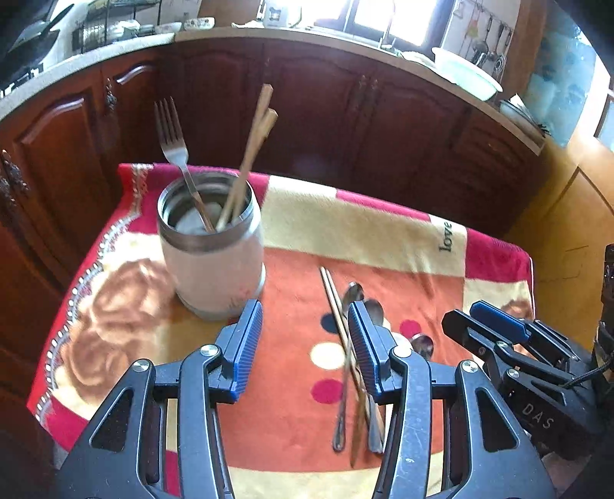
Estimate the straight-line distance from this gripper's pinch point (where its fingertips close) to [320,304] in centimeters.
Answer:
15.0

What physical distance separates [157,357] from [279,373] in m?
0.131

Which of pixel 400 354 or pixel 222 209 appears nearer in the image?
pixel 400 354

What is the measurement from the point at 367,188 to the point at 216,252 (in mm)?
1008

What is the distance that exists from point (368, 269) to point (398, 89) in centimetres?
76.4

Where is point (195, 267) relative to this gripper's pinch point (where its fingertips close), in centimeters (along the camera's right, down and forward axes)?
(-8.4, -2.2, 4.0)

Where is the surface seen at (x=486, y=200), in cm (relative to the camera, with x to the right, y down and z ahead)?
(93.2, -26.2, 92.5)

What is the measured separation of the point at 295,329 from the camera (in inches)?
9.93

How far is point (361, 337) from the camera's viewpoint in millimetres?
93

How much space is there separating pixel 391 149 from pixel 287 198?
2.530 feet

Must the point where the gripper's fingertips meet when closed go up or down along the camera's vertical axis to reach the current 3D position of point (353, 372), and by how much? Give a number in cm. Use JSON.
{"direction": "down", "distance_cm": 9.5}

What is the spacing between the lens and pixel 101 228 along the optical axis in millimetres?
615

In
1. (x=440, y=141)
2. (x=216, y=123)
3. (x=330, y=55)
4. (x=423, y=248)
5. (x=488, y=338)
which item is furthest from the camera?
(x=216, y=123)

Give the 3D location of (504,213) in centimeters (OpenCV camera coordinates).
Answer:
(107.0, -20.0, 91.9)

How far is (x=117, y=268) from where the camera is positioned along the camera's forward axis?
248 millimetres

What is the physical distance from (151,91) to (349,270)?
99.0 centimetres

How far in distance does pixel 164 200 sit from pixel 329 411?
0.251 m

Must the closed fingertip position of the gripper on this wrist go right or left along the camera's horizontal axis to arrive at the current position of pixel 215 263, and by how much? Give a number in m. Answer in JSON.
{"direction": "left", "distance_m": 0.068}

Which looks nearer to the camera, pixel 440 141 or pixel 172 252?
pixel 172 252

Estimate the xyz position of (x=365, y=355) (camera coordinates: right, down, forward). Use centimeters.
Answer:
(2.4, 4.1, 8.4)

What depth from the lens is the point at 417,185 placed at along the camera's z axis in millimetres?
981

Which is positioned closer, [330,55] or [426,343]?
[426,343]

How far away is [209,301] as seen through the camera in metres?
0.207

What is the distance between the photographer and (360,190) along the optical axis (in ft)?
3.535

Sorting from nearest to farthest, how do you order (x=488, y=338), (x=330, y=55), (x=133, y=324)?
(x=488, y=338), (x=133, y=324), (x=330, y=55)

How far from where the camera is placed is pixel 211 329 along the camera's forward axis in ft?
0.758

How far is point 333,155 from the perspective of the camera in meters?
0.955
